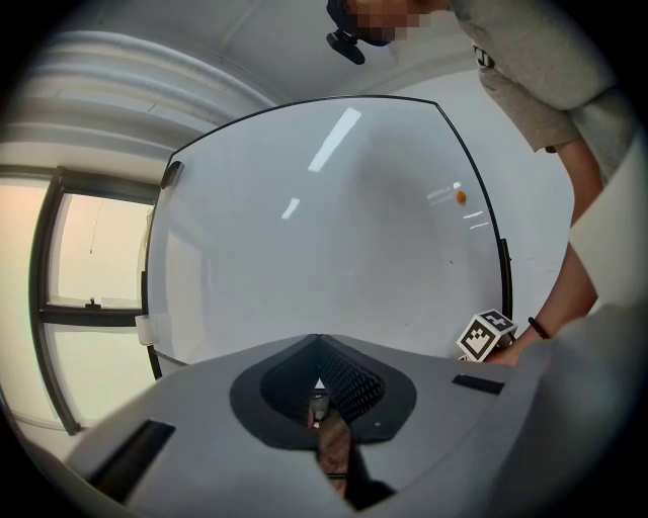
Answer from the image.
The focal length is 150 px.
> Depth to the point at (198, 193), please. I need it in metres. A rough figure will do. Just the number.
0.40
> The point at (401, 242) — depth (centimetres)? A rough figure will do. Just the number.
32
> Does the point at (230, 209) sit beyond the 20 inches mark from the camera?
No.
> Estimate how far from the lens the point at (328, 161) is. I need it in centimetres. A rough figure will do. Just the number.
36
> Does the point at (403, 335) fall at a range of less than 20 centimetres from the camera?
No.
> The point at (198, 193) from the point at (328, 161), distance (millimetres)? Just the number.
429
